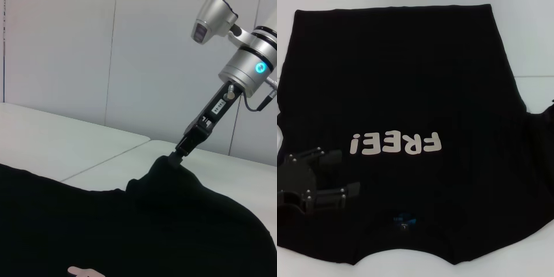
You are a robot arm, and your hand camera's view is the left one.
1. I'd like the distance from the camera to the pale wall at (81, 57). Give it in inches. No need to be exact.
approx. 40 in
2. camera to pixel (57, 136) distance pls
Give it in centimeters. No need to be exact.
approx. 86 cm
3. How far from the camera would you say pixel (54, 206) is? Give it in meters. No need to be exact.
approx. 0.51 m
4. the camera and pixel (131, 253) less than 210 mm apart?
no
